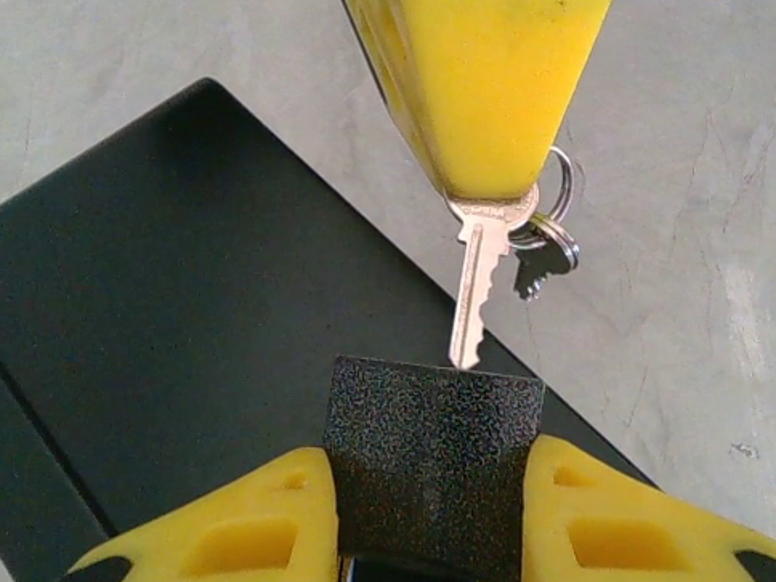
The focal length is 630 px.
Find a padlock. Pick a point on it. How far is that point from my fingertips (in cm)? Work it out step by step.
Where the fingertips would meet: at (430, 487), depth ~ 9.3 cm
Padlock: at (432, 416), depth ~ 8.8 cm
Forward = object depth - fingertip depth = 8.8 - 9.3 = -0.5 cm
Right of the fingertips ~ 0.0 cm
Down from the fingertips ~ -1.2 cm
Total distance = sqrt(forward**2 + right**2 + down**2) = sqrt((-0.5)**2 + 0.0**2 + (-1.2)**2) = 1.3 cm
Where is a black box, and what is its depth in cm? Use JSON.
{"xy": [146, 343], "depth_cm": 11.5}
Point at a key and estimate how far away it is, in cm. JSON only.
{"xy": [475, 287], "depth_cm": 9.9}
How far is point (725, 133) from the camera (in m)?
0.354
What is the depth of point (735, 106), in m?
0.363
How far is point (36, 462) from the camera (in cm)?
10.5
